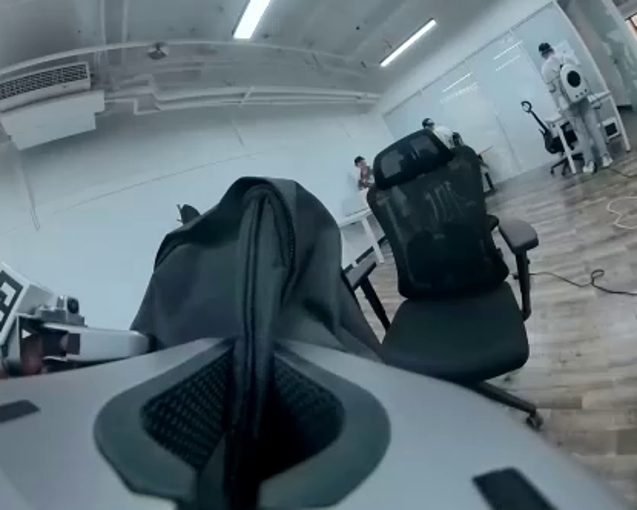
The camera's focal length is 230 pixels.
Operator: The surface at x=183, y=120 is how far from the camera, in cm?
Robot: The camera is 229.7 cm from the surface at x=183, y=120.
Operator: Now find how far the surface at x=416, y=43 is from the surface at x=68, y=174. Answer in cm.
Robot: ~633.8 cm
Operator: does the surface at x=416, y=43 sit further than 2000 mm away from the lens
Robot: Yes
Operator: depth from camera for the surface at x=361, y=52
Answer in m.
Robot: Maybe 3.831 m.
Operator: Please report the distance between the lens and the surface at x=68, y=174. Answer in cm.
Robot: I'd say 140.5 cm.
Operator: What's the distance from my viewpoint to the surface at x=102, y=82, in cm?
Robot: Somewhere near 122.6 cm.
